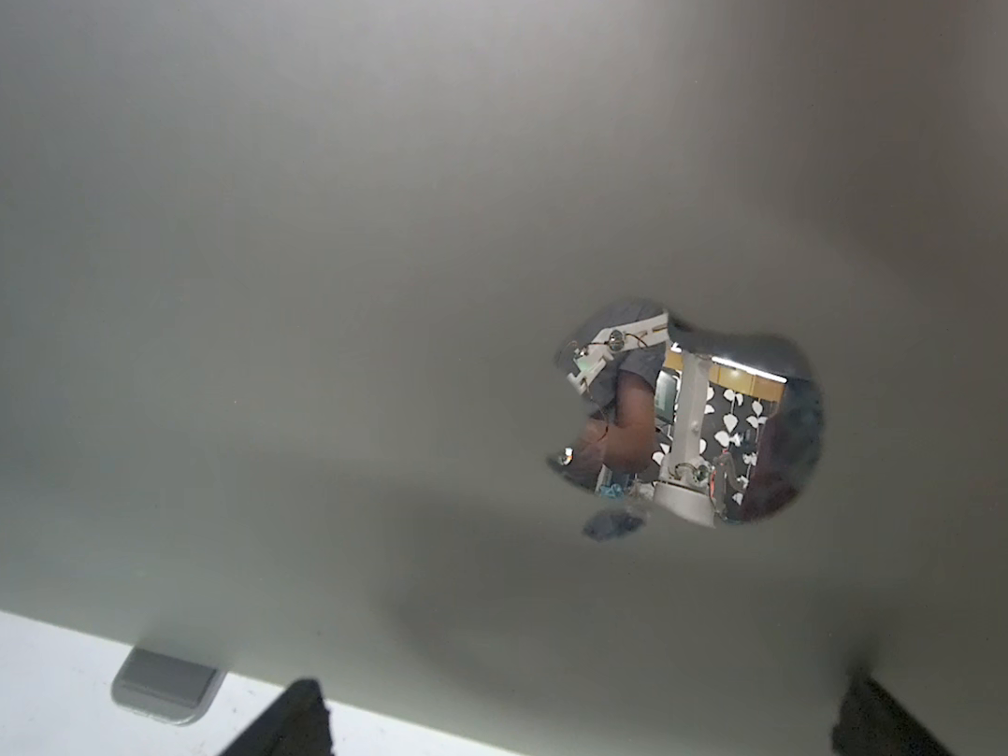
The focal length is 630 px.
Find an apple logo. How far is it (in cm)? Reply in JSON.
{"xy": [700, 433], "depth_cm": 8.3}
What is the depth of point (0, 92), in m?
0.072
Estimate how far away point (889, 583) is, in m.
0.090
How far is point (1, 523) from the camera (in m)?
0.132
